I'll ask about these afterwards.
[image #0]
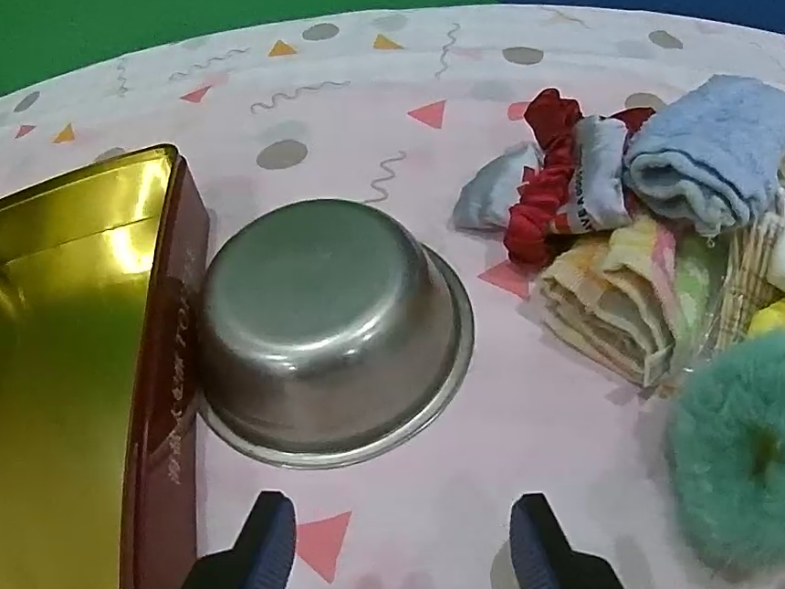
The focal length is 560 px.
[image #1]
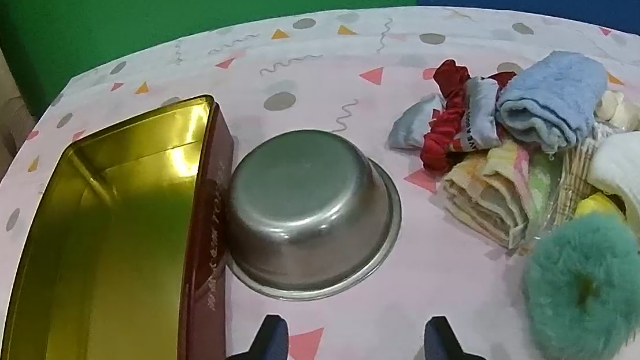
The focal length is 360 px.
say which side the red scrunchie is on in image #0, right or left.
right
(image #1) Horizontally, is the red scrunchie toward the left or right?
right
